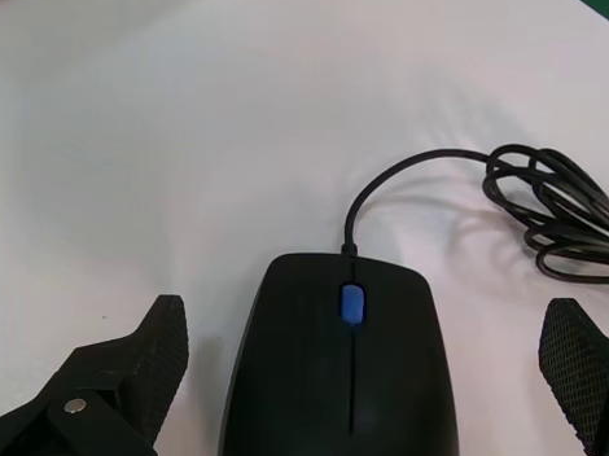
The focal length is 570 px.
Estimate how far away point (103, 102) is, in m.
0.222
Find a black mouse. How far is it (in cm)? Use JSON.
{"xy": [340, 448], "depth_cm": 13.5}
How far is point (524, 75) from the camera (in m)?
0.275
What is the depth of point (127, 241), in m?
0.195
